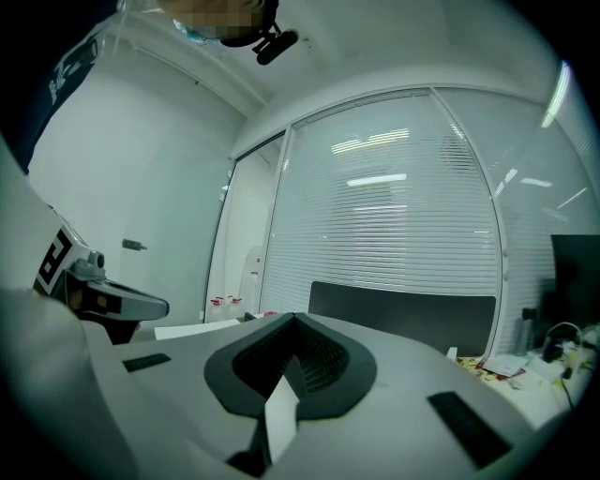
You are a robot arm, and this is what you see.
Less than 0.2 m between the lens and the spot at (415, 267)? No
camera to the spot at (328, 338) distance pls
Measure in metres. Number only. 0.07
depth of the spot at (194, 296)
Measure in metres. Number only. 1.34
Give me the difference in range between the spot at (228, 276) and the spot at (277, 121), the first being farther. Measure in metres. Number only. 0.52
